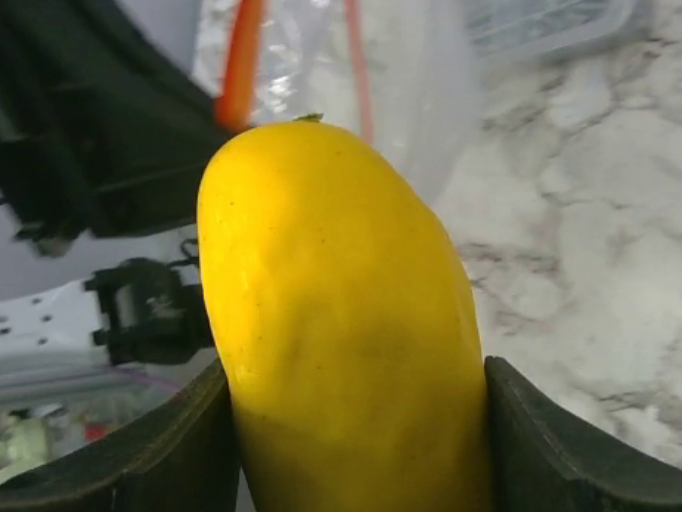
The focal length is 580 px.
> From the camera's point of view, which is nearer: the point at x=396, y=346 or the point at x=242, y=68?
[1] the point at x=396, y=346
[2] the point at x=242, y=68
[1]
> Estimate the camera's range to the point at x=529, y=40.
[1] 31.6 cm
[2] 47.2 cm
[3] 70.5 cm
[4] 105.3 cm
[1]
> How much is the distance from the point at x=425, y=374 to the point at x=121, y=483?
[1] 2.8 cm
[2] 26.4 cm
[3] 12.4 cm
[4] 5.9 cm
[4]
> Estimate depth: the point at x=121, y=483.
[1] 7.1 cm
[2] 11.2 cm
[3] 2.9 cm
[4] 4.6 cm
[1]
> is the point at x=425, y=374 further away than 20 cm from cam
[1] No
[2] Yes
[1]
> Give the depth of the point at x=570, y=307 relative to the camera.
[1] 21.4 cm
[2] 15.1 cm
[3] 30.2 cm
[3]
> What depth would a depth sensor at the camera report for the point at x=498, y=493?
[1] 5.1 cm
[2] 11.2 cm
[2]
> Calculate the distance from the point at x=242, y=68 to the point at x=570, y=307.
[1] 20.4 cm
[2] 37.8 cm
[1]
